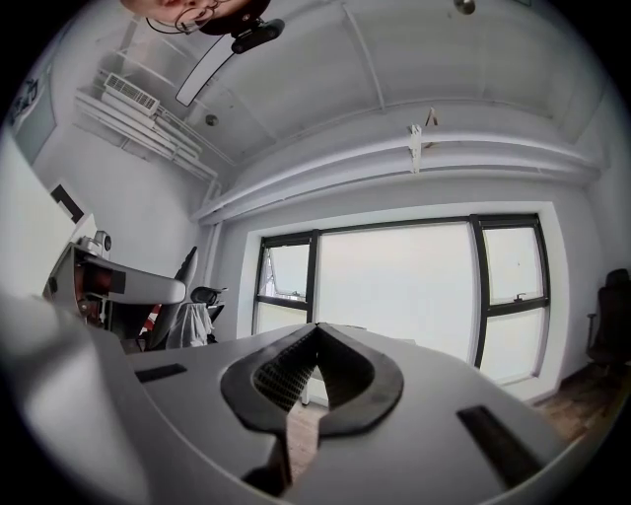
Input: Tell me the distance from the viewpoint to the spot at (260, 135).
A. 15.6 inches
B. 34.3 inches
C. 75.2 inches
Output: C
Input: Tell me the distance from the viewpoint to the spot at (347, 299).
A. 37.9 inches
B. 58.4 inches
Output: B
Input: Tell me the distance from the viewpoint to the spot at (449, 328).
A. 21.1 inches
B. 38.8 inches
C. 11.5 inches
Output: B
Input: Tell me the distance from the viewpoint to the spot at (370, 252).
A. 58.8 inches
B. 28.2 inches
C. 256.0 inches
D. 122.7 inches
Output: A
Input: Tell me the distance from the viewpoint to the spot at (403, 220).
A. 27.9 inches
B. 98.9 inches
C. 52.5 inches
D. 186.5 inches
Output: C
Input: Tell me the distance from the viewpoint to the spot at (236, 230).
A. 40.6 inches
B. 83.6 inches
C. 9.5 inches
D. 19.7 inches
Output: B
